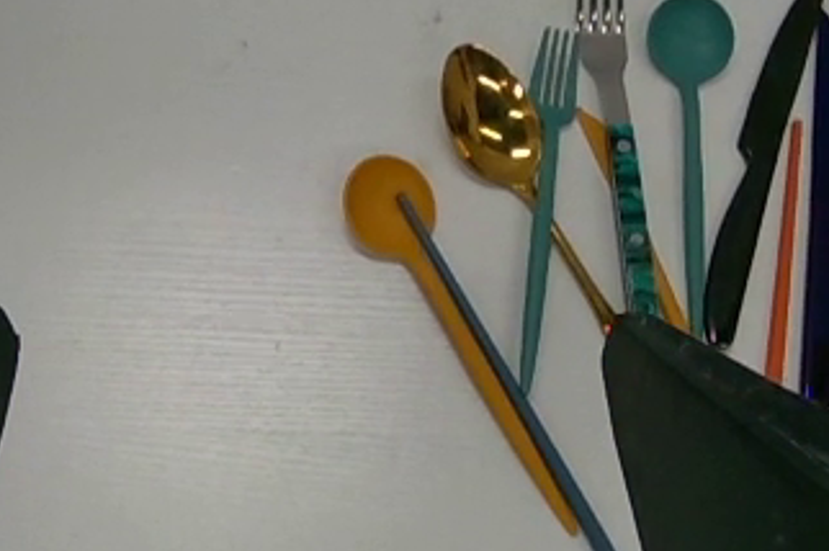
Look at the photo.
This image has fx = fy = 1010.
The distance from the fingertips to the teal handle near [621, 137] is 339 mm.
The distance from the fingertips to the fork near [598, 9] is 391 mm.
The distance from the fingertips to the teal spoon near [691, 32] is 384 mm.
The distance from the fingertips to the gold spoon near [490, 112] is 311 mm.
